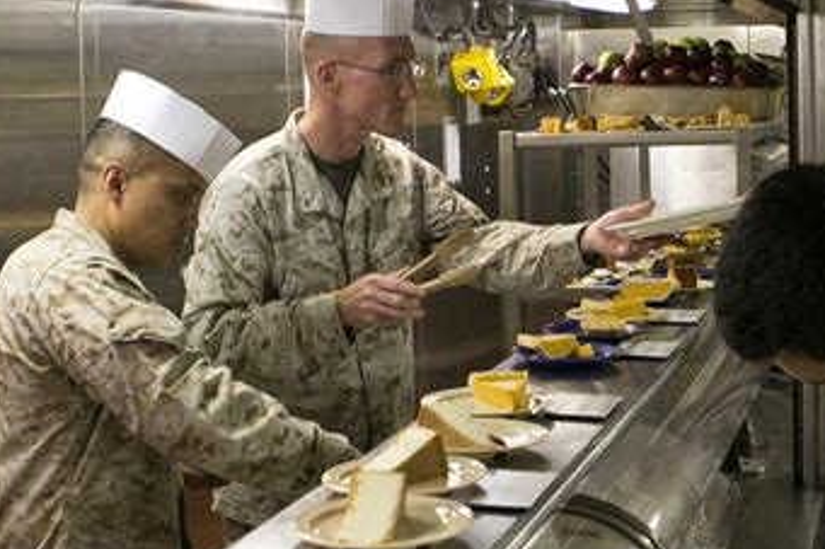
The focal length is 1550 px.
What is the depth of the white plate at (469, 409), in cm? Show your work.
Edge pixels: (419, 404), (537, 404)
Real size ≈ 17.2 cm
Size in pixels = 537 − 419 = 118 px
Distance from the camera = focal length × real size ÷ size in pixels = 1550 × 17.2 ÷ 118 = 225.9 cm
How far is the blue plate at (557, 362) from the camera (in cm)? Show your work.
Edge pixels: (514, 360), (611, 358)
Real size ≈ 17.0 cm
Size in pixels = √((611 − 514)² + (360 − 358)²) = 97 px
Distance from the camera = focal length × real size ÷ size in pixels = 1550 × 17.0 ÷ 97 = 271.6 cm
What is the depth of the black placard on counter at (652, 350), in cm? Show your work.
Edge pixels: (616, 347), (676, 351)
Real size ≈ 11.2 cm
Size in pixels = √((676 − 616)² + (351 − 347)²) = 60 px
Distance from the camera = focal length × real size ÷ size in pixels = 1550 × 11.2 ÷ 60 = 289.3 cm
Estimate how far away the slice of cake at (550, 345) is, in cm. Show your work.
Edge pixels: (516, 345), (584, 345)
Real size ≈ 12.0 cm
Size in pixels = 584 − 516 = 68 px
Distance from the camera = focal length × real size ÷ size in pixels = 1550 × 12.0 ÷ 68 = 273.5 cm
